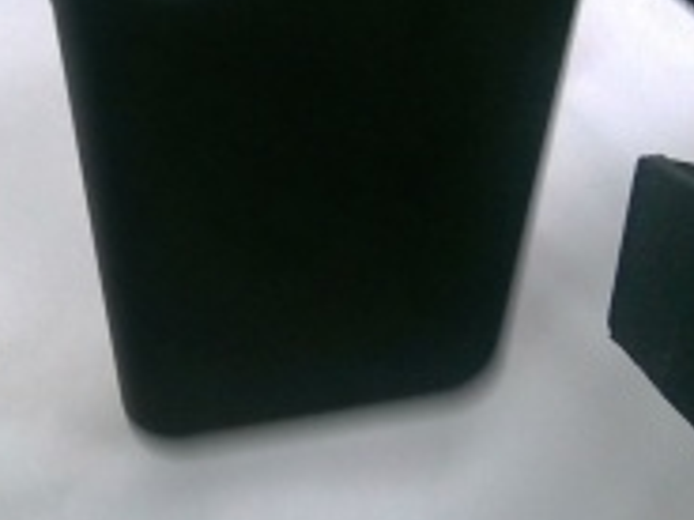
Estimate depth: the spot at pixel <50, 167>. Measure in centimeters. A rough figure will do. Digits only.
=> 22
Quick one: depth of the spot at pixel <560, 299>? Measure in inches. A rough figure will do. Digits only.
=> 11
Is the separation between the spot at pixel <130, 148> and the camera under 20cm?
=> yes
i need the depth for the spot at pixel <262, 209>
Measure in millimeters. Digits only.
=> 133
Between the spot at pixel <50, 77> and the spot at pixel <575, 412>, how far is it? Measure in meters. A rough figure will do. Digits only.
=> 0.18
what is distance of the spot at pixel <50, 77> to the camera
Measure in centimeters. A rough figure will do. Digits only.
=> 23
